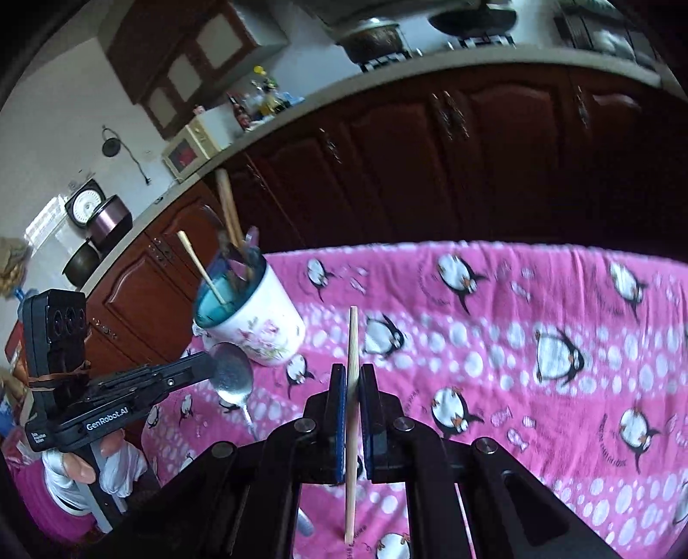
Operator: Estimate the camera's range to the spot at pixel <168, 319>. (Unit: mm) Just the number.
Robot: 1066
Operator: From where this photo was taken, how far away is the spot at pixel <180, 195>, in mm? Just the number.
Robot: 1116
Operator: distance the spot at pixel <168, 319> and the spot at pixel <361, 100>
(Unit: mm) Just the number.
Robot: 1211
Operator: I need to know which of the spot at pixel <217, 163> and the spot at pixel <361, 100> is farther from the camera.
Robot: spot at pixel <217, 163>
Operator: Of the spot at pixel <168, 127> and the spot at pixel <381, 385>, which has the smaller depth?
Robot: spot at pixel <381, 385>
Operator: Estimate the distance from the camera to the spot at pixel <426, 420>. (Unit: mm) Just the number.
Robot: 208
Operator: Distance between the spot at pixel <168, 127> and the spot at pixel <426, 420> please
(Unit: mm) Just the number.
Robot: 2071
